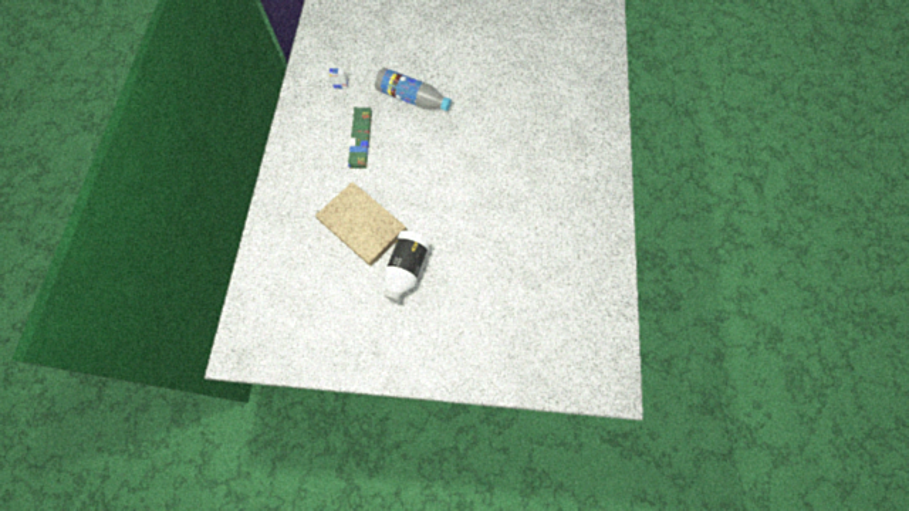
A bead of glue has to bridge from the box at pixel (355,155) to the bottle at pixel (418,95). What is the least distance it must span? ~4.9 centimetres
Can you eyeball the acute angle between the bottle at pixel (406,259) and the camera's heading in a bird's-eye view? ~17 degrees
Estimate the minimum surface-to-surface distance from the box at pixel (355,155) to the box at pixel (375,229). ~4.5 centimetres
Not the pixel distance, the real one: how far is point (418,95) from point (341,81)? ~19.3 centimetres
